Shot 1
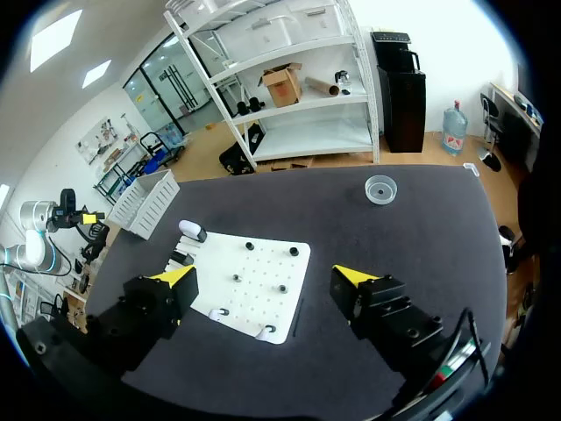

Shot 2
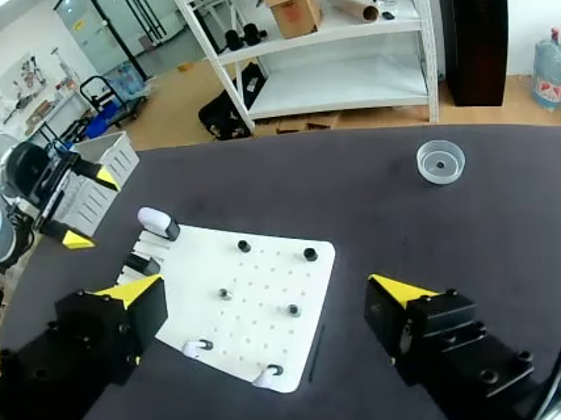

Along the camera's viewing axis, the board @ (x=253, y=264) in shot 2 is 31 centimetres out.
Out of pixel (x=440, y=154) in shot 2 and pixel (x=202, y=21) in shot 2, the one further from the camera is pixel (x=202, y=21) in shot 2.
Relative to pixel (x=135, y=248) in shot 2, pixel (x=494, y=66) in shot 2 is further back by 59 centimetres.
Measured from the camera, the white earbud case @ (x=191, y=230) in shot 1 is 34 centimetres away.
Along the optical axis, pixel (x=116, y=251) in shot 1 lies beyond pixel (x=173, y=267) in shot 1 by 16 centimetres.
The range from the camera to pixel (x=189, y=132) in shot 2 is 214 centimetres.
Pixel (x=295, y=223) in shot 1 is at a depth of 32 centimetres.
